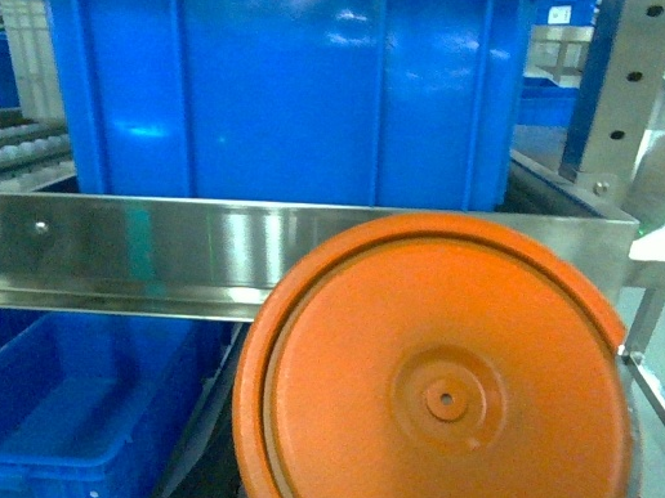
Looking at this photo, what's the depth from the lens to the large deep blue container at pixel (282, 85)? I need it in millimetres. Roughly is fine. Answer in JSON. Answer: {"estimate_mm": 352}
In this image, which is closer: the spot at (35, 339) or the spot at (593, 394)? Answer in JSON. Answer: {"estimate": "spot at (593, 394)"}
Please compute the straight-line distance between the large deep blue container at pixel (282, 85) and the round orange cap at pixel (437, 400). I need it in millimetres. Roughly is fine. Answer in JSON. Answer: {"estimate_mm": 318}
